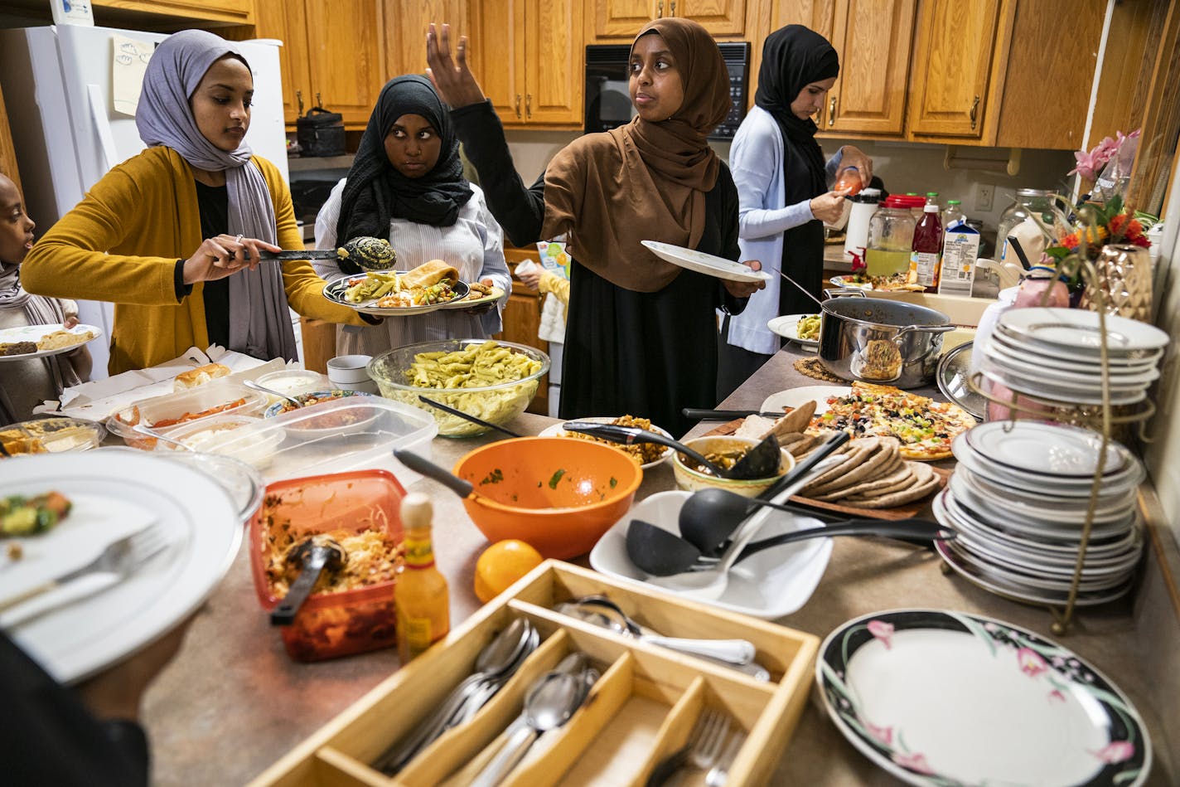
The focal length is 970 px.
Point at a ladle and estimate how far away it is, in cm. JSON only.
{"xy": [702, 561], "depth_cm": 93.3}
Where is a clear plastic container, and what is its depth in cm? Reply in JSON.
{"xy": [316, 439], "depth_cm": 118.2}
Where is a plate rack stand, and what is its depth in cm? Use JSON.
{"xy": [1085, 420], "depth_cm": 94.1}
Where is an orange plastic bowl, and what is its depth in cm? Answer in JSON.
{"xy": [548, 492], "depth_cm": 110.0}
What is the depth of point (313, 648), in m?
0.811
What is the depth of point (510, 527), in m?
0.946
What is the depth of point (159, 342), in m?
1.654
